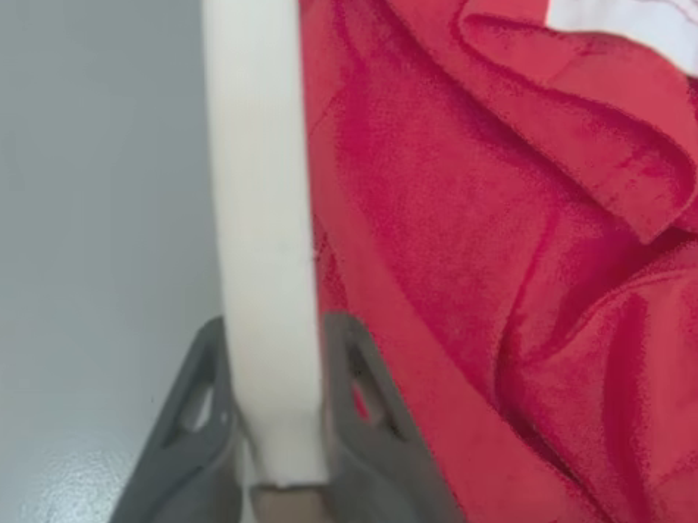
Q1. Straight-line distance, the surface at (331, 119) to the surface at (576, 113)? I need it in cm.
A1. 6.1

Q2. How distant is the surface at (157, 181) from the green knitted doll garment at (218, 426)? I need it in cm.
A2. No green knitted doll garment in view

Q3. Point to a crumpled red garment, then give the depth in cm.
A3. (637, 219), 17.2 cm

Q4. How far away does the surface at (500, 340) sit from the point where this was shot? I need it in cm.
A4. 18.5

